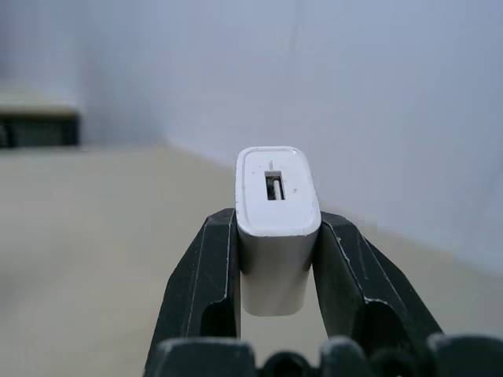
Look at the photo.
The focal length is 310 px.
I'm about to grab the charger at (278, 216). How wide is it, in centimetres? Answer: 2.0 cm
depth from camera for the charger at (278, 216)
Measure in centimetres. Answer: 8.1 cm
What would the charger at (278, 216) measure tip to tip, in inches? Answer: 2.2 in
